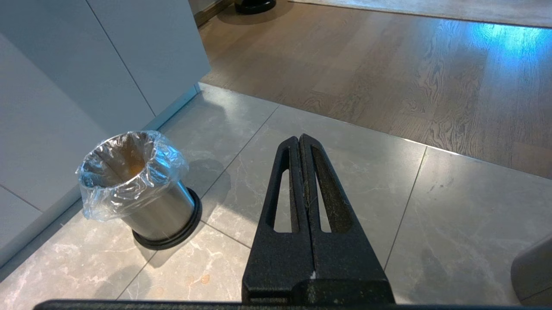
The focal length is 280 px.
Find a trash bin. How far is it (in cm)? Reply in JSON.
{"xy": [142, 193], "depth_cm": 62.5}
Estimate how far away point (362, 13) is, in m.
1.601
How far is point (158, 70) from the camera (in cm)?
101.1
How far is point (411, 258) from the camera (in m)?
0.707
